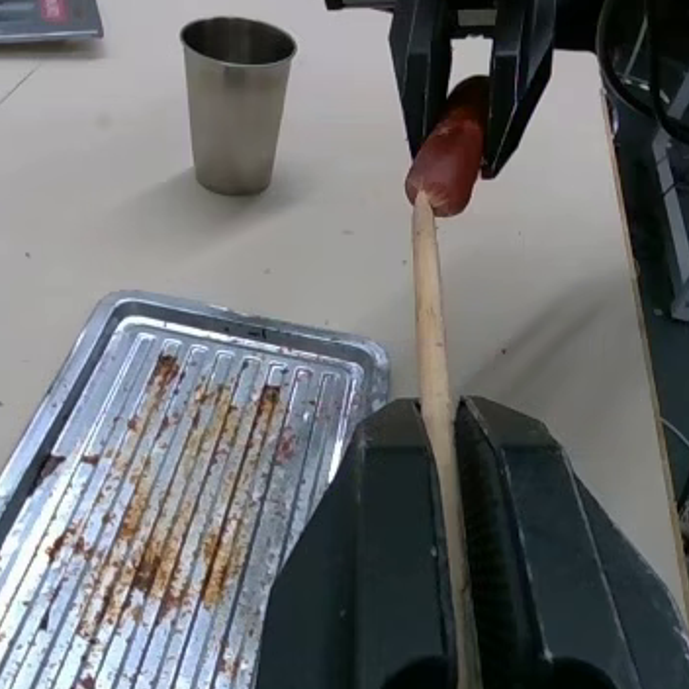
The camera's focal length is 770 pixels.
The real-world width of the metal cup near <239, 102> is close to 5.1cm.
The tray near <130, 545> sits 28.8cm from the camera.
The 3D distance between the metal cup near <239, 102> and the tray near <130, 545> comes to 24.5cm.
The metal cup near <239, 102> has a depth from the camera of 41.2cm.
